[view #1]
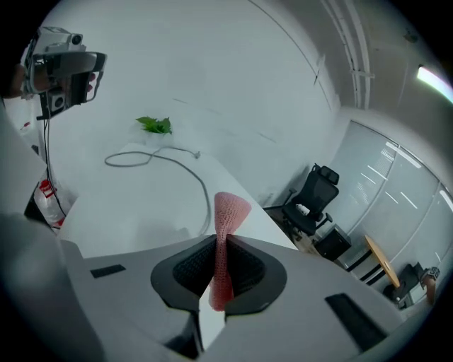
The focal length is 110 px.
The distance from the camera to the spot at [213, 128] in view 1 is 72.5 centimeters.
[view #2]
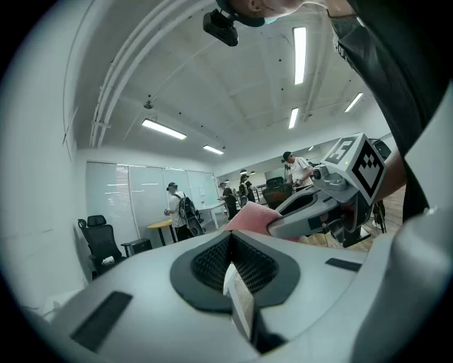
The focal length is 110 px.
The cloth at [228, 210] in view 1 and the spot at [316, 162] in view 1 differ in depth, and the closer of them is the cloth at [228, 210] in view 1.
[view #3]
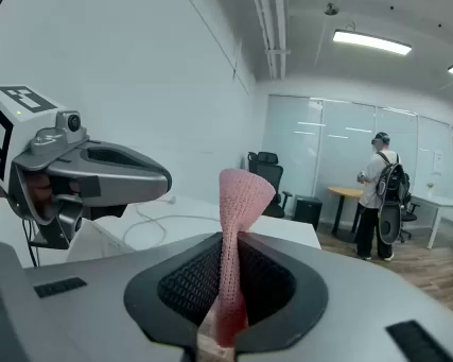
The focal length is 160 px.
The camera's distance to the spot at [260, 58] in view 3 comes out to 275.6 centimeters.
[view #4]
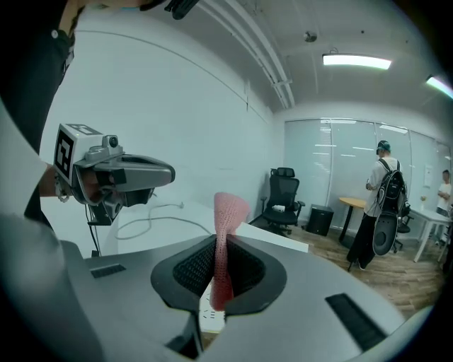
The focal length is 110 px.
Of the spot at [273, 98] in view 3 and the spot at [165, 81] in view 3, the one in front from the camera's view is the spot at [165, 81] in view 3.
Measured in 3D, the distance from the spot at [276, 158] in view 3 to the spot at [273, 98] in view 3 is 141.1 centimeters.
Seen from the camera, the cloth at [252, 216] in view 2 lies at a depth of 16.6 centimeters.
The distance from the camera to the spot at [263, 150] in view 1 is 106.0 centimeters.
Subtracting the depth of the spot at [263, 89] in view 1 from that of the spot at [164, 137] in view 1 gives -10.2 centimeters.
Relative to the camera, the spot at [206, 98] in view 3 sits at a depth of 132.6 centimeters.
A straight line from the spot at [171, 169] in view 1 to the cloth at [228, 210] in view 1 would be 41.1 centimeters long.
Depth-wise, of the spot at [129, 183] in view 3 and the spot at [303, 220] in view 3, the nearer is the spot at [129, 183] in view 3.
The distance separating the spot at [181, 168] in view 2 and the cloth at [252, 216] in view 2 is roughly 438.4 centimeters.
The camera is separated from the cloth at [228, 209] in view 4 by 11.4 centimeters.
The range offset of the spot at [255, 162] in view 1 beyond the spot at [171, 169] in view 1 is 66.3 centimeters.
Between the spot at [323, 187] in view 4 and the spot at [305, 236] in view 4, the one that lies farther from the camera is the spot at [323, 187] in view 4.
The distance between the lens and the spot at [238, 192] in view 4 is 157.2 centimeters.
